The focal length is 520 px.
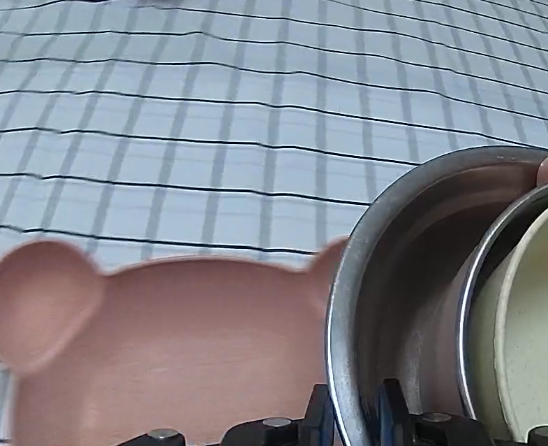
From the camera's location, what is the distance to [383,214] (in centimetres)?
17.0

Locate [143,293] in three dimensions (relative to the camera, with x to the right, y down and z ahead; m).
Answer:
(-0.070, 0.036, 0.272)

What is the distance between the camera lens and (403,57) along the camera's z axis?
19.32 inches

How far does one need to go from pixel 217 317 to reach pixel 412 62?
0.335 metres

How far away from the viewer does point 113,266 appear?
32.1 cm

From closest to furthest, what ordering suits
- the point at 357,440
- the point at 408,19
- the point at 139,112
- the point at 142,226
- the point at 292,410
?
the point at 357,440, the point at 292,410, the point at 142,226, the point at 139,112, the point at 408,19

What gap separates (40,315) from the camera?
25.2 cm

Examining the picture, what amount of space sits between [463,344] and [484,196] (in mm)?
83

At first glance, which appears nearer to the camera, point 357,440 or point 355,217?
point 357,440

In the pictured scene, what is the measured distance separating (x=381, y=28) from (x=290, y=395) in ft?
1.323

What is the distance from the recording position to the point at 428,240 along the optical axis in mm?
179

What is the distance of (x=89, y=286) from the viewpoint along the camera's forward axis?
0.855ft

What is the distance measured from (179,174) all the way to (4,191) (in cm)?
13.3

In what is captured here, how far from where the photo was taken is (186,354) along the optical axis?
0.275 meters

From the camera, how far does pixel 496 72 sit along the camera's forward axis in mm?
500

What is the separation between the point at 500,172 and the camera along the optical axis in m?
0.185

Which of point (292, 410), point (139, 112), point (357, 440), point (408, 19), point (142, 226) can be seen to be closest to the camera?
point (357, 440)

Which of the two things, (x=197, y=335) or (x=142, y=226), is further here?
(x=142, y=226)

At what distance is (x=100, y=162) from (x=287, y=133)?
144 mm

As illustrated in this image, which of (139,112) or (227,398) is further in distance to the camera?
(139,112)

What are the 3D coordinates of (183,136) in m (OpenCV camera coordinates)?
(-0.070, -0.066, 0.394)

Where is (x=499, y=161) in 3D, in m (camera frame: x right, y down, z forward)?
(0.084, -0.024, 0.184)

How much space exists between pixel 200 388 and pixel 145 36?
1.130 feet
